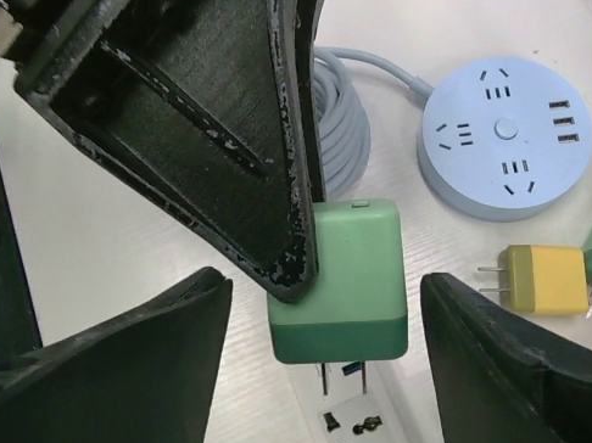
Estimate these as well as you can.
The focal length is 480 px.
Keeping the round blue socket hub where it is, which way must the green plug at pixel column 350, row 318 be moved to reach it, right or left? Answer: right
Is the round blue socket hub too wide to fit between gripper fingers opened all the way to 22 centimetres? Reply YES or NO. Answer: NO.
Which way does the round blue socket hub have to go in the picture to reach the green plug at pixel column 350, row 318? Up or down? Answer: down
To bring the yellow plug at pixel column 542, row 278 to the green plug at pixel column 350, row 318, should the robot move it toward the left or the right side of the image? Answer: left
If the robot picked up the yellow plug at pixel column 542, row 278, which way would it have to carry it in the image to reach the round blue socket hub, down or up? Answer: up
